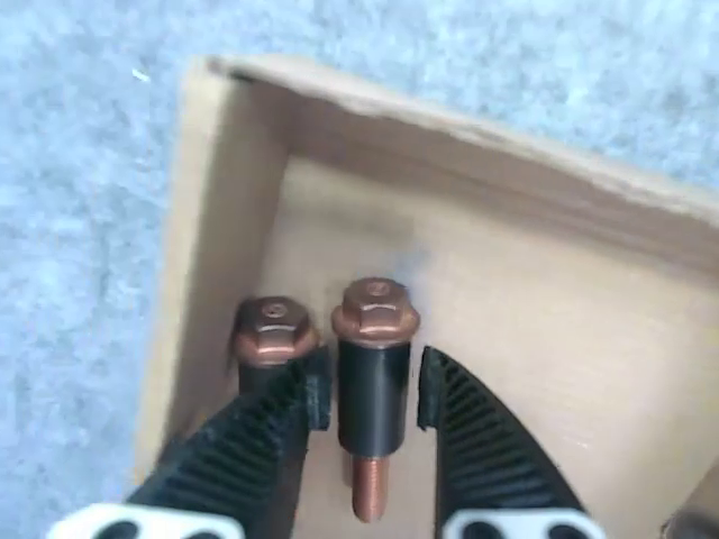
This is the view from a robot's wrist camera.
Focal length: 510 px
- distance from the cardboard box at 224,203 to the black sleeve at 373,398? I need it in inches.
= 2.3
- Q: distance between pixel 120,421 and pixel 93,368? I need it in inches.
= 0.7
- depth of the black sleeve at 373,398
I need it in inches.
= 4.4
